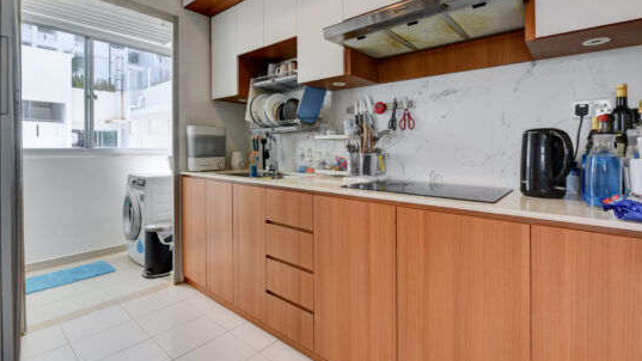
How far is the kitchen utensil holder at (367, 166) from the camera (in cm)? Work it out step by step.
Opposite edges: (348, 164), (385, 164)
Real size: about 24.9 cm
Size in the image = 385 - 348 = 37 px
Focal length: about 280 px
Distance = focal length * real size / size in the image = 280 * 24.9 / 37 = 188.4 cm
